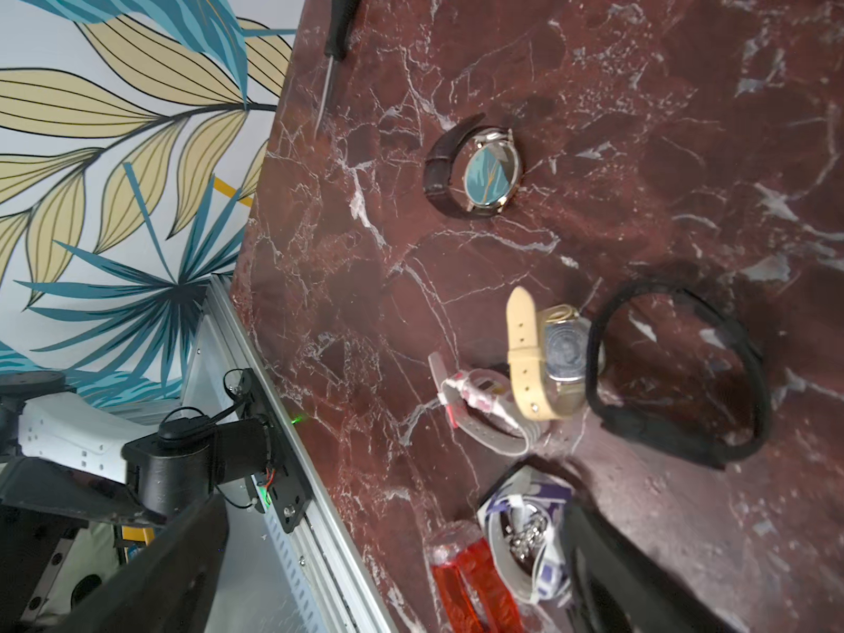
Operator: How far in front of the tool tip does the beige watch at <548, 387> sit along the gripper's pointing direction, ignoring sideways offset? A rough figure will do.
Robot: Approximately 0.06 metres
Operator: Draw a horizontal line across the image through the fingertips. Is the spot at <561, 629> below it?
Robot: Yes
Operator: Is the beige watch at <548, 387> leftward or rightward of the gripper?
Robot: Right
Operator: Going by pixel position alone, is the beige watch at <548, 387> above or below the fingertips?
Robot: Above
